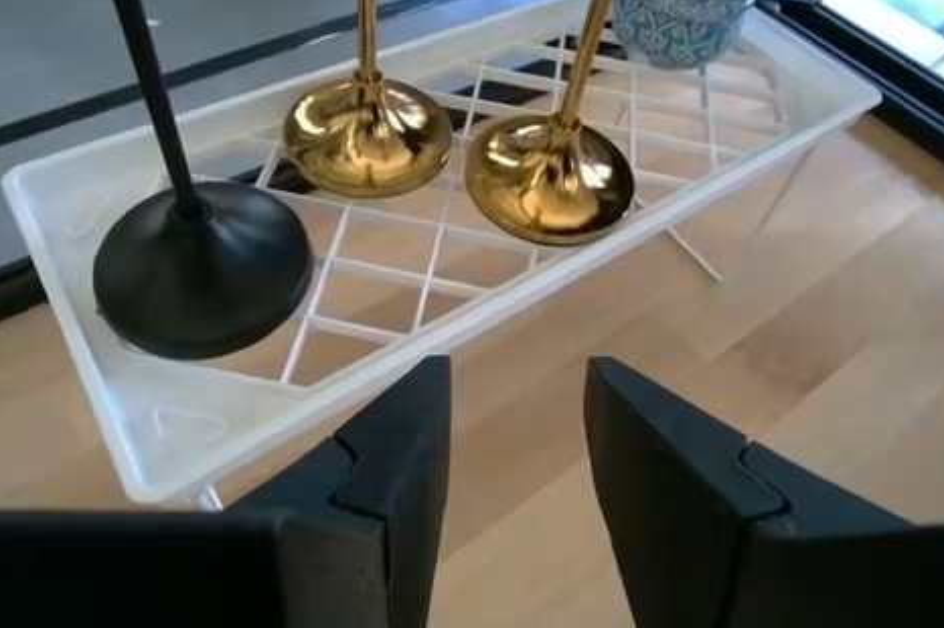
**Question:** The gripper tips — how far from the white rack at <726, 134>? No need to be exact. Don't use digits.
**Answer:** Nine inches.

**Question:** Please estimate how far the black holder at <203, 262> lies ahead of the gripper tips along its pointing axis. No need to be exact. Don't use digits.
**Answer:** Four inches.

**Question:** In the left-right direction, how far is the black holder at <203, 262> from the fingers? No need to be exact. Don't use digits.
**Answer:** Left three inches.

